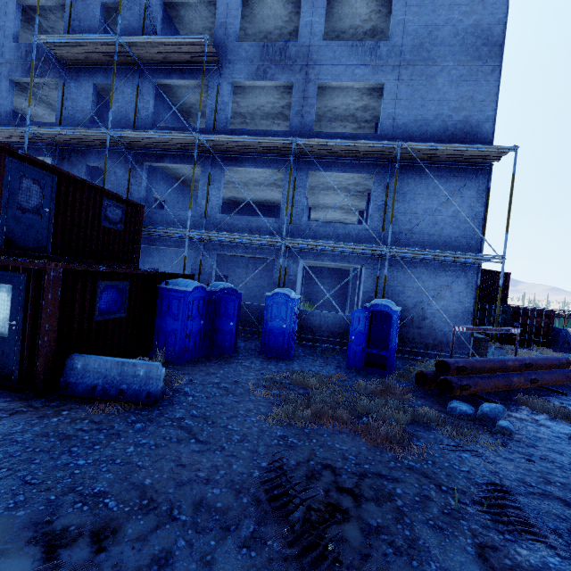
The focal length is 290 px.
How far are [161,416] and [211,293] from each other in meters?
4.90

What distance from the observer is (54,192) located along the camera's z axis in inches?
311

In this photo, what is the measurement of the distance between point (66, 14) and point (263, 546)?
22.7 m

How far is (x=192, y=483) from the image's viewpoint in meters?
3.70

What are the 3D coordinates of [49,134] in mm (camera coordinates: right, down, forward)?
(-10874, -6969, 13156)

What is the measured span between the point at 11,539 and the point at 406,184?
14.1 m

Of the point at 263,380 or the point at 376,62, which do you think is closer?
the point at 263,380

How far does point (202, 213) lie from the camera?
531 inches

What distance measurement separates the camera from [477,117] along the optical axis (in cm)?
1192

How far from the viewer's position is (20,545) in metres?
2.70

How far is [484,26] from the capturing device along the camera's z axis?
468 inches

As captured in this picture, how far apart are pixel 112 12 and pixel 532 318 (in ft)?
98.6

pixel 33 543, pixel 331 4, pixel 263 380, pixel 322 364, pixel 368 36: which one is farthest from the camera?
pixel 368 36

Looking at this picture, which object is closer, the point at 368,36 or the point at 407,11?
the point at 407,11

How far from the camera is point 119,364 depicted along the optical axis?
583cm

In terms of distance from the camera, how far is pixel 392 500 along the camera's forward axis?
375cm

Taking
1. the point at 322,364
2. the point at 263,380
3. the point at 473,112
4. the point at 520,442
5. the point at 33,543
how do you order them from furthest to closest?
the point at 473,112, the point at 322,364, the point at 263,380, the point at 520,442, the point at 33,543

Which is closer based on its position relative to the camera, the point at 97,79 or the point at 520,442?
the point at 520,442

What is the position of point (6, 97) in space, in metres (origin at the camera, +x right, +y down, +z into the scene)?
(-14.51, -9.77, 14.86)

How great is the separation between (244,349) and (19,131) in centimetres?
1407

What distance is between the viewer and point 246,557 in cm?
289

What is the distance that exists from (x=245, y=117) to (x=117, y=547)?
1907 centimetres

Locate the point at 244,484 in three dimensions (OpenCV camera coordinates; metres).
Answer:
(-0.54, 2.64, 3.80)
